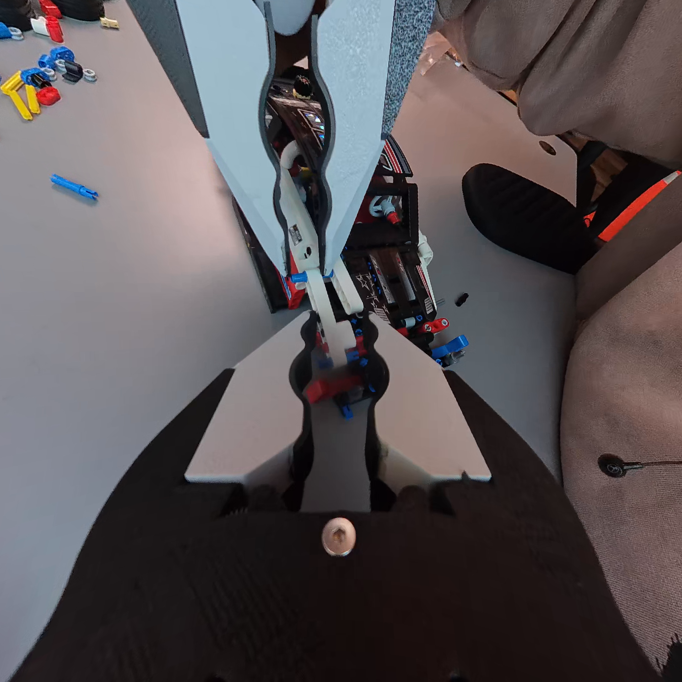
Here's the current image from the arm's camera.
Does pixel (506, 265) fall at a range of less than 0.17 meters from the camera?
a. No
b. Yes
a
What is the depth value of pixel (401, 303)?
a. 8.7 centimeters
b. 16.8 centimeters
b
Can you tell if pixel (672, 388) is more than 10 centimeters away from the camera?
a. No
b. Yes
b
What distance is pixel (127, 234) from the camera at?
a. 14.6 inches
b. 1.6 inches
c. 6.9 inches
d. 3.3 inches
c
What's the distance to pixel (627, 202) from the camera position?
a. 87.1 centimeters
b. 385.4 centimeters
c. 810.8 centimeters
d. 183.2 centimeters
a
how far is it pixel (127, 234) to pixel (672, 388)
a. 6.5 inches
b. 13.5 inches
b
